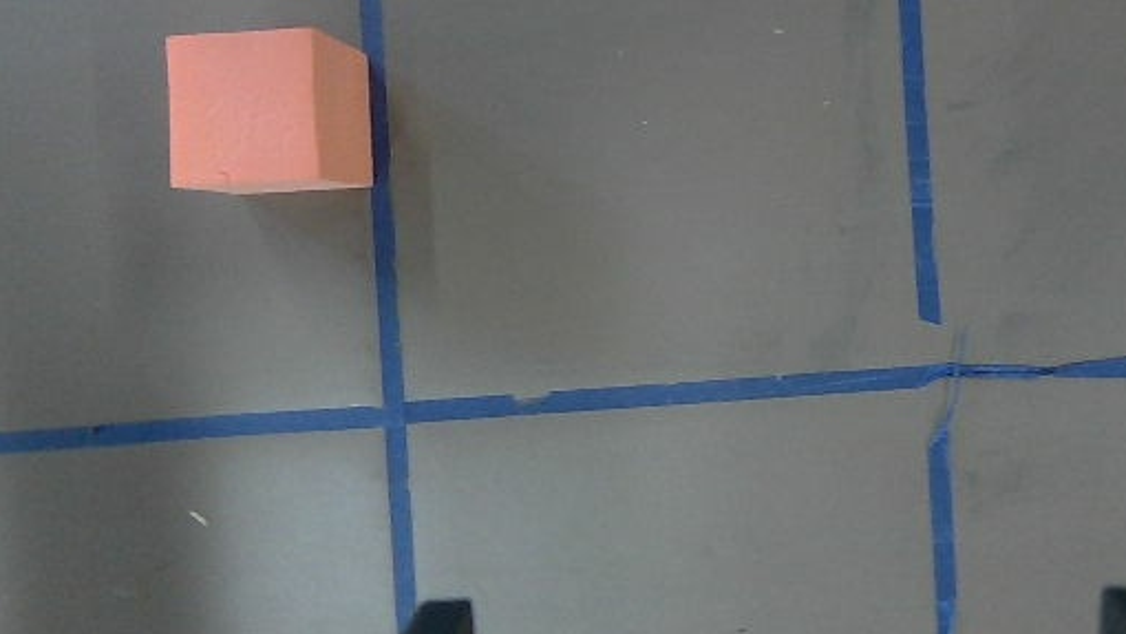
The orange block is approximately 0.080 m in width.
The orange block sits 0.408 m from the camera.
